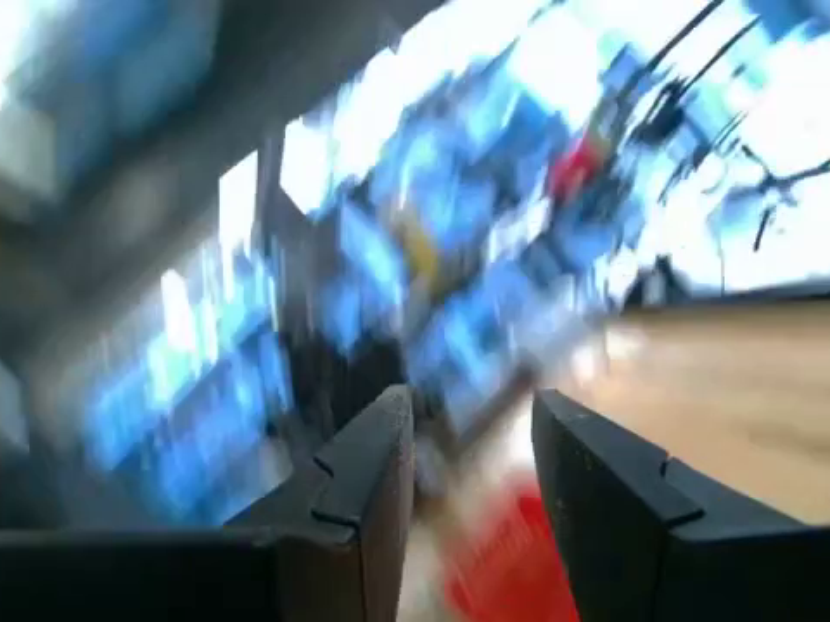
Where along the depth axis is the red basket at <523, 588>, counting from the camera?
about 0.453m

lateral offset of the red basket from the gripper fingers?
right by 0.068m

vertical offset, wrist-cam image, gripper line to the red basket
down by 0.312m

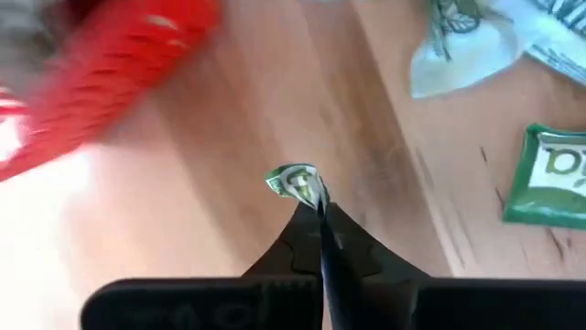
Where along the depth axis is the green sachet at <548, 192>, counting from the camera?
about 0.101m

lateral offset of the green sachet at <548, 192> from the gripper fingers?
right by 0.077m

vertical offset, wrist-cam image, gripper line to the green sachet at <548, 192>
up by 0.013m

